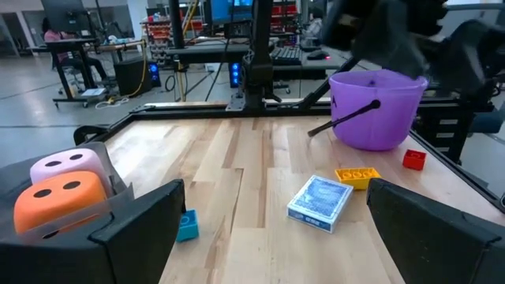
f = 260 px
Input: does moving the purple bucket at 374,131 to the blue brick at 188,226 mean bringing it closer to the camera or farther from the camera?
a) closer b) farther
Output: a
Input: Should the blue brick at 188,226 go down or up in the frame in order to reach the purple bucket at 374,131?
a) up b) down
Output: a
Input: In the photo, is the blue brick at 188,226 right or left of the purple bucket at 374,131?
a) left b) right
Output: a
